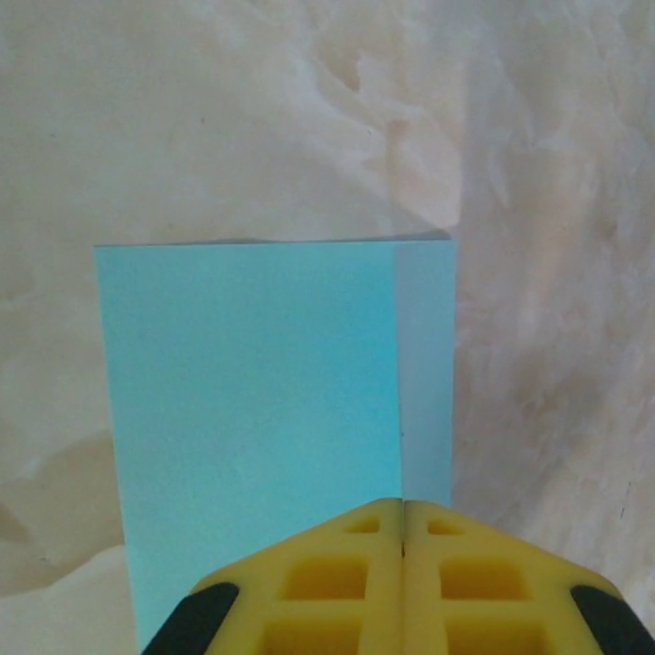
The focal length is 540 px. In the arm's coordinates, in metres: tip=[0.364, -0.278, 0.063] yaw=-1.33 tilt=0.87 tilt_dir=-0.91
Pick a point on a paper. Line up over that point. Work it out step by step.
Paper: at (281, 371)
Going straight down, the gripper lands at: (274, 467)
Offset right in the image: about 0.002 m
Offset up in the image: about 0.022 m
Image right, in the arm's axes = (cos(yaw), sin(yaw)) = (cos(-1.33), sin(-1.33)) = (0.238, -0.971)
Image up, in the arm's axes = (-sin(yaw), cos(yaw)) = (0.971, 0.238)
Move = offset right * image right + offset up * image up = 0.002 * (0.238, -0.971) + 0.022 * (0.971, 0.238) = (0.022, 0.003) m
Goal = tip + move = (0.364, -0.278) + (0.022, 0.003) = (0.386, -0.275) m
Length of the move = sqrt(0.022^2 + 0.003^2) = 0.022 m
Lined up to begin with (within 0.02 m)? 0.022 >= 0.02, so no
